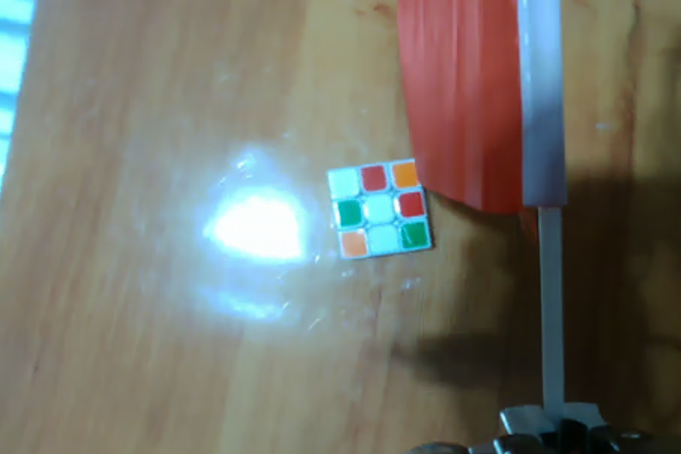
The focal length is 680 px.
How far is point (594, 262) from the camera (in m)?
0.481
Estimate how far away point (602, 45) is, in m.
0.474
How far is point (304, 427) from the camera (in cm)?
46.0
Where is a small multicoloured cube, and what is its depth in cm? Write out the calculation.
Position in the image: (382, 224)
Opposite edges: (372, 163), (386, 254)
Size in pixels = √((386 − 372)² + (254 − 163)²) = 92 px
True size ≈ 5.4 cm
Depth = focal length × true size / size in pixels = 680 × 5.4 / 92 = 39.9 cm
